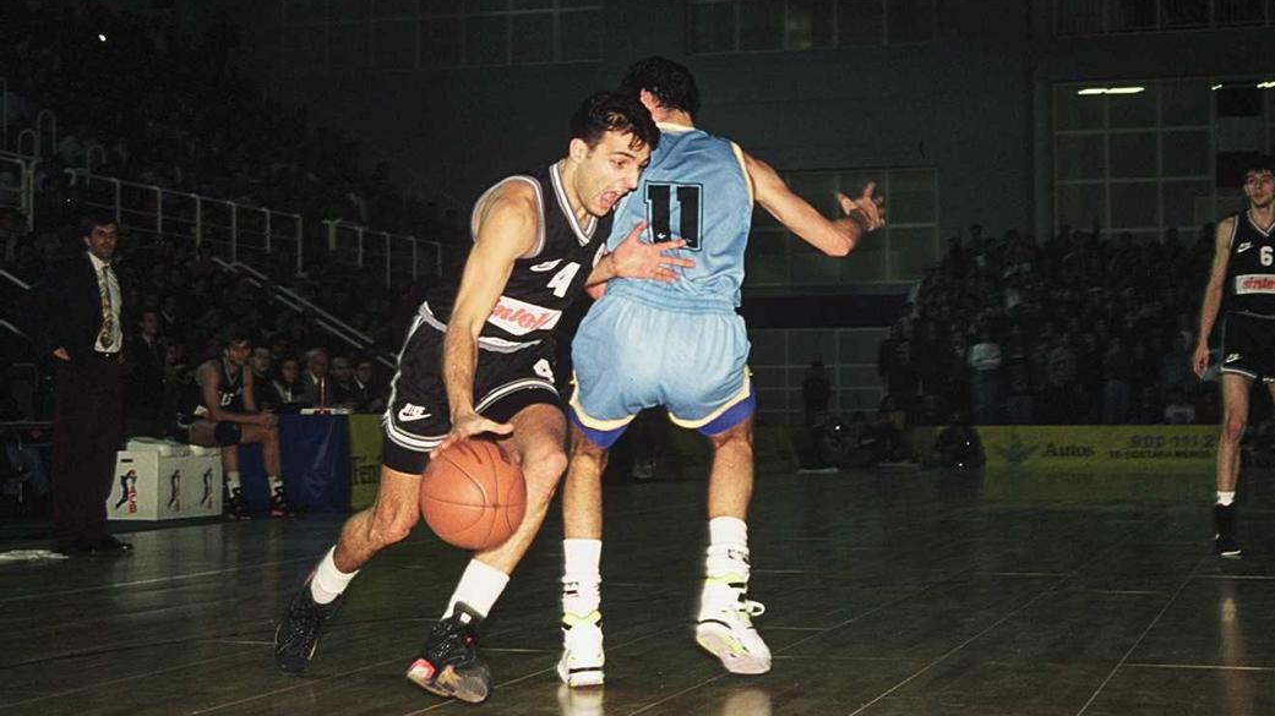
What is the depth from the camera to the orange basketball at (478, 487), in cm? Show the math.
Edge pixels: (474, 436), (474, 552)
Physical size across the line of sight ≈ 32.0 cm
Size in pixels = 552 - 436 = 116 px
Focal length ≈ 1700 px
Distance from the camera = focal length * physical size / size in pixels = 1700 * 32.0 / 116 = 469.0 cm
